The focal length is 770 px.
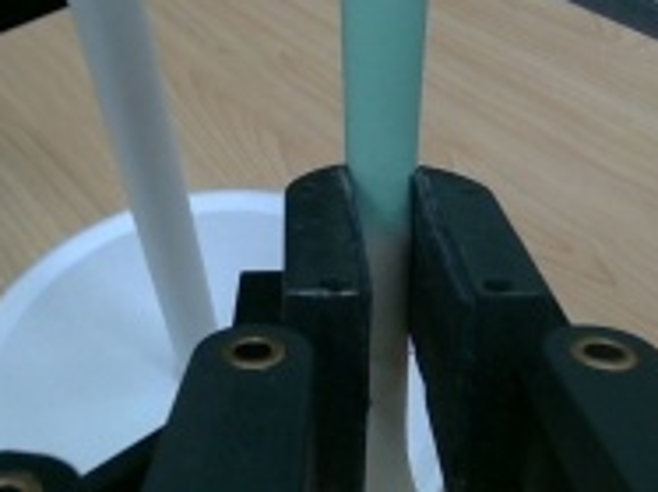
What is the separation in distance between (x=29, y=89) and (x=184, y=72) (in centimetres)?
9.8

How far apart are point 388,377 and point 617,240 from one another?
0.28 m

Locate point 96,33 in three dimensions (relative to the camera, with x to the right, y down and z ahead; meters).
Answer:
(-0.059, -0.054, 0.189)

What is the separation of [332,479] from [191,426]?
2.6cm

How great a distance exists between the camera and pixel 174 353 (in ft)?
1.02

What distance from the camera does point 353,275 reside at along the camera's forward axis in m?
0.08

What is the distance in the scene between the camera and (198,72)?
0.48 metres

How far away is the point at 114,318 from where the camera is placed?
1.096ft

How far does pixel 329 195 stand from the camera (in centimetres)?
9.6

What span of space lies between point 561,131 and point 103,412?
278 millimetres

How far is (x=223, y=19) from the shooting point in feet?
1.70

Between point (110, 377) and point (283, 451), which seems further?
point (110, 377)

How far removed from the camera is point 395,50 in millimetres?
86

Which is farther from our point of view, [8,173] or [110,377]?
[8,173]

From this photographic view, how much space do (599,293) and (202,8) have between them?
33.8 centimetres

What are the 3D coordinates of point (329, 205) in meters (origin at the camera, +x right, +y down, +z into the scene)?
(0.000, -0.005, 0.093)

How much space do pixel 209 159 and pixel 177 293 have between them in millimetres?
164

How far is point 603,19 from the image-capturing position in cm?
49.6

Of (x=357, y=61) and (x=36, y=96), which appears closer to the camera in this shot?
(x=357, y=61)

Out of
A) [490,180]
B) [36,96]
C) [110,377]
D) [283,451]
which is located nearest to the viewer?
[283,451]

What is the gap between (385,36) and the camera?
0.09 meters

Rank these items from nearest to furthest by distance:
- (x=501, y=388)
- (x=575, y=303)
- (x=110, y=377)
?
(x=501, y=388)
(x=110, y=377)
(x=575, y=303)

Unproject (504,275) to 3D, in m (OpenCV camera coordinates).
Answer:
(0.018, 0.003, 0.079)
